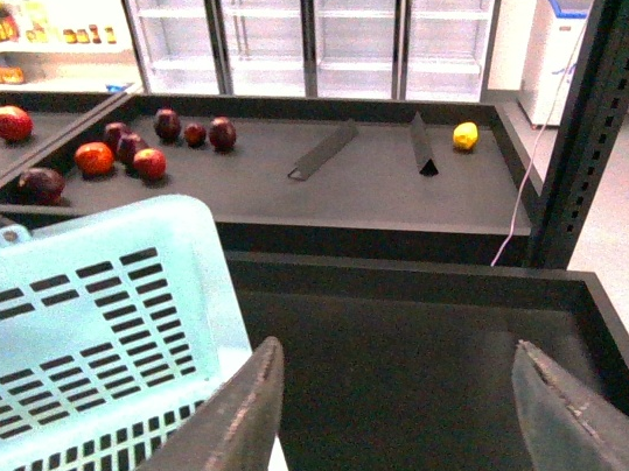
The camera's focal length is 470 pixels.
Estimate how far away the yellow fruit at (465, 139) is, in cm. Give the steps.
Actual size ≈ 9.5 cm
Edges: (465, 121), (465, 152)
Size in pixels = 152 - 121 = 31 px
Depth = focal length * actual size / size in pixels = 470 * 9.5 / 31 = 144.0 cm
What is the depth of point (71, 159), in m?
1.232
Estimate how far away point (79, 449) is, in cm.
40.4
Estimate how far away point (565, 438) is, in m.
0.078
